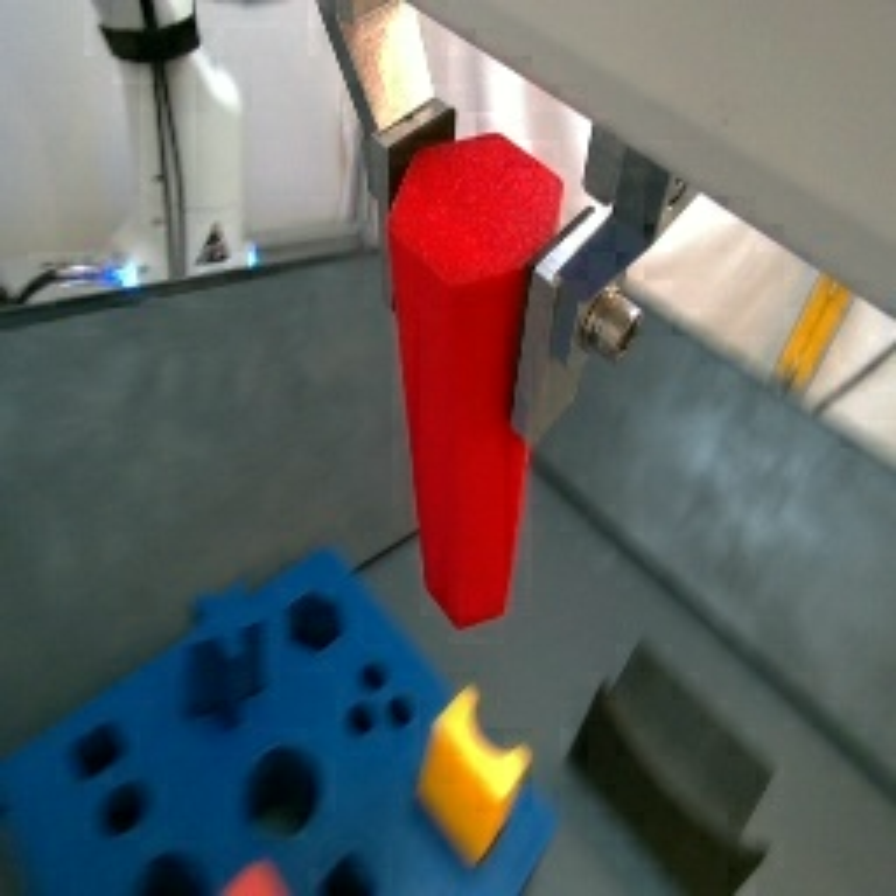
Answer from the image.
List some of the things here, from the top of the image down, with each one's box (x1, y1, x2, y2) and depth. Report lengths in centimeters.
- yellow plastic block: [777, 276, 854, 392]; 59.8 cm
- blue board with holes: [0, 553, 553, 896]; 34.0 cm
- yellow plastic block: [416, 686, 532, 864]; 30.1 cm

